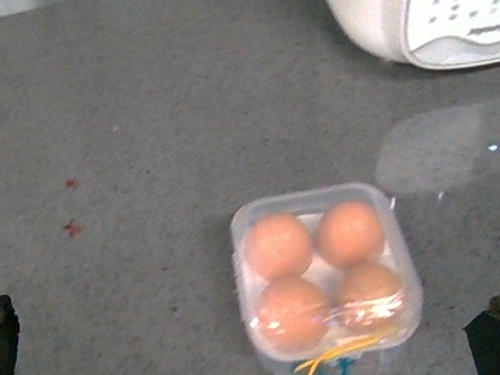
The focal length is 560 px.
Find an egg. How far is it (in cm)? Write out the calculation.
Pixel: (350, 232)
Edge pixels: (318, 245), (380, 221)
Size in pixels = sqrt((380 - 318)^2 + (245 - 221)^2) = 66 px
Actual size ≈ 3.9 cm
Depth = focal length * actual size / size in pixels = 560 * 3.9 / 66 = 33.1 cm
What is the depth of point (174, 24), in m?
0.60
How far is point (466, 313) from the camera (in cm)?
35.6
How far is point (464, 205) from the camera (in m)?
0.41
